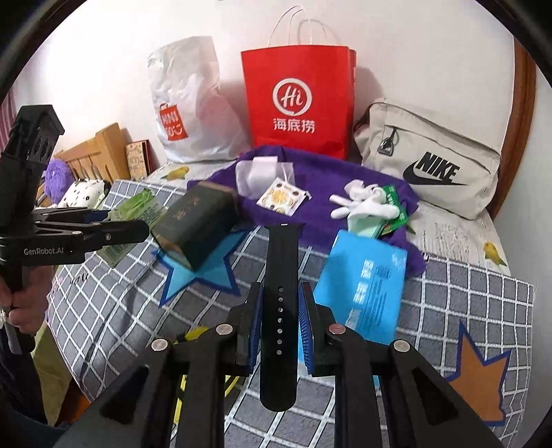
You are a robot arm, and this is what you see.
[INFO] range to the spot at pixel (351, 230) (centimetres): 28
[INFO] distance camera to the spot at pixel (359, 126) (centimetres): 43
[INFO] sensor-to-spot at pixel (208, 252) distance (centimetres): 29
[INFO] the spot at pixel (440, 264) depth (from camera) (centimetres): 25
[INFO] the spot at pixel (266, 398) vs the spot at pixel (426, 227) nearer camera: spot at pixel (266, 398)
[INFO] the spot at pixel (274, 390) camera depth (centimetres): 9
[INFO] 3D dist the spot at pixel (359, 126) to the spot at pixel (440, 264) (centimetres): 35
